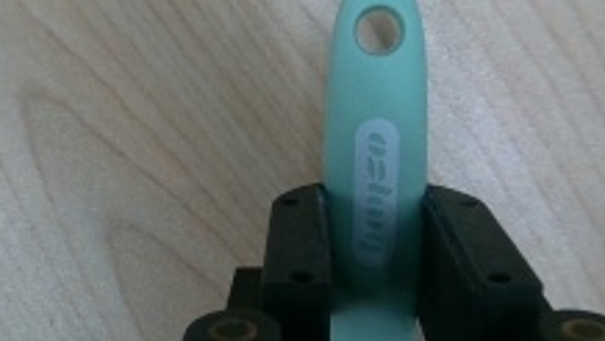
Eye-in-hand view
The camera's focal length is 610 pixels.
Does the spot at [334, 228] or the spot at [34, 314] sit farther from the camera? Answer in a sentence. The spot at [34, 314] is farther.
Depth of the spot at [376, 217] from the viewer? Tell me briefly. 0.090 m from the camera.
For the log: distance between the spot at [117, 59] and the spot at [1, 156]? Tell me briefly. roughly 0.029 m
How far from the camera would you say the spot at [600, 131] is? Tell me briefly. Roughly 0.112 m.
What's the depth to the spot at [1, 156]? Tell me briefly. About 0.115 m.
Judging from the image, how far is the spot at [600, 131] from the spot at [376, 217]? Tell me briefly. Somewhere around 0.052 m.
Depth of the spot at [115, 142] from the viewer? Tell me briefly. Approximately 0.114 m.
